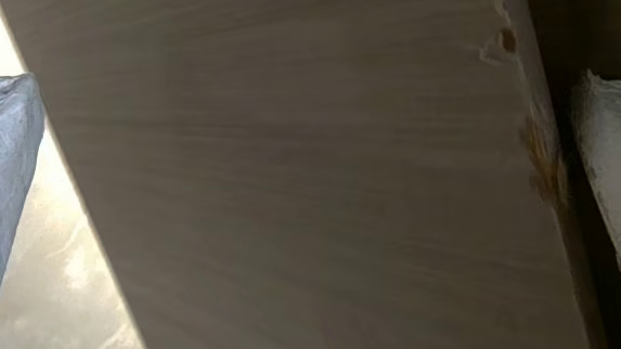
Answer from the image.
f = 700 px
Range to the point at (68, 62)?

Roughly 0.258 metres from the viewpoint.

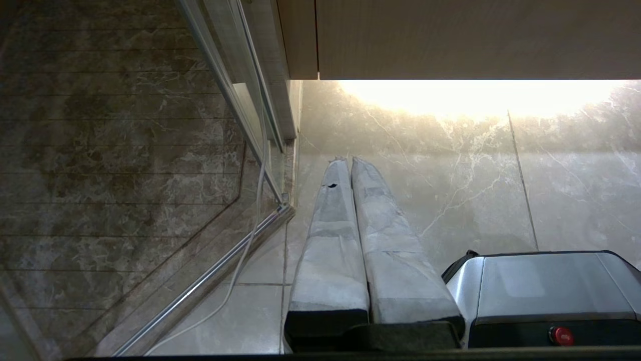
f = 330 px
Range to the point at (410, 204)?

Roughly 0.794 metres from the viewpoint.

